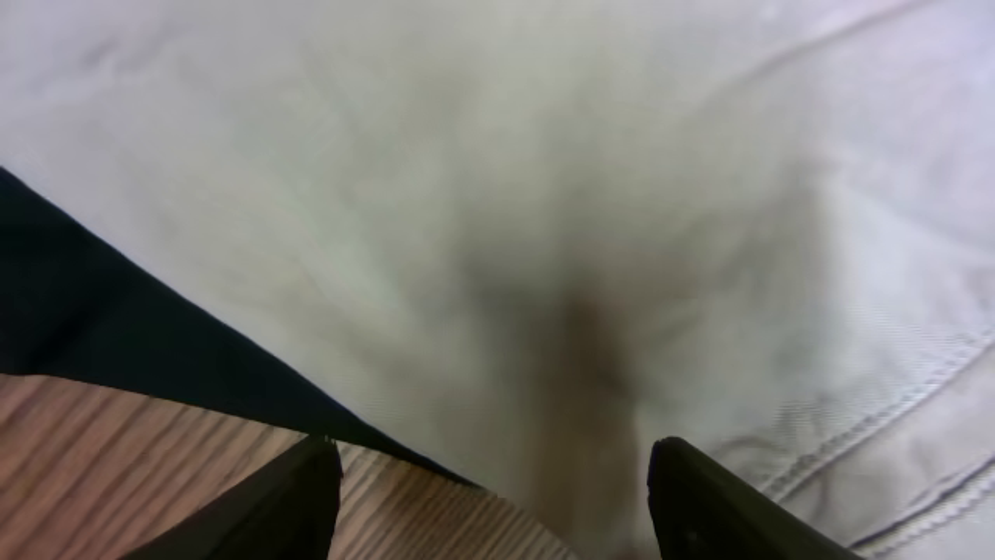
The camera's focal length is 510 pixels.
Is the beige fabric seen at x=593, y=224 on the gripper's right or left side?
For the beige fabric seen at x=593, y=224, it's right.
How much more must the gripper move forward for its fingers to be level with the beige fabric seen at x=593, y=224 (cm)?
Roughly 6.1 centimeters ahead of the tips.
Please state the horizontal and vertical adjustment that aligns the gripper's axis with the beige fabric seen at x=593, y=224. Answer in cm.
It's 2.7 centimeters right and 2.7 centimeters up in the gripper's frame.
